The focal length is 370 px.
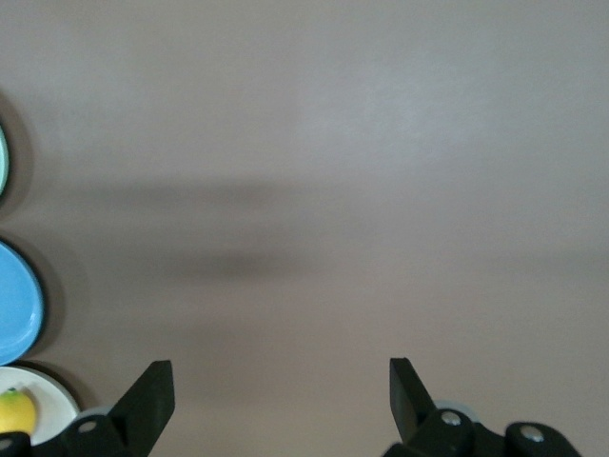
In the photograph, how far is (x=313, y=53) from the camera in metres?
0.436

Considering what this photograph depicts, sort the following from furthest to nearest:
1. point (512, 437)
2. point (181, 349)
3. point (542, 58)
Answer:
point (181, 349) > point (542, 58) > point (512, 437)

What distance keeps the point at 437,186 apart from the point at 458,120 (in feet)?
0.274

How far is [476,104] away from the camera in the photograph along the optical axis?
44.6 centimetres

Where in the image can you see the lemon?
(14, 413)

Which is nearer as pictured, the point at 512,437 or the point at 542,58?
the point at 512,437

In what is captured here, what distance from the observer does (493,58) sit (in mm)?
432

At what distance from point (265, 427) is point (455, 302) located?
339 mm

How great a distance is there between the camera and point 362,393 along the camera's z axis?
539mm

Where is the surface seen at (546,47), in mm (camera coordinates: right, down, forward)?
(280, -214, 426)

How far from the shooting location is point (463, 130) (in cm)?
45.5

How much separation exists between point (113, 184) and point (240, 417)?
384 millimetres

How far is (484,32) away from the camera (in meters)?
0.426

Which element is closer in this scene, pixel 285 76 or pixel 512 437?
pixel 512 437

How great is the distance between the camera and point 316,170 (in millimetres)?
471

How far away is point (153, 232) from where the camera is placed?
0.496 metres

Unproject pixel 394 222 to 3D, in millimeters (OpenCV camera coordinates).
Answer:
(115, -10, 486)

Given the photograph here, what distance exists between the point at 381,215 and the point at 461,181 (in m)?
0.110
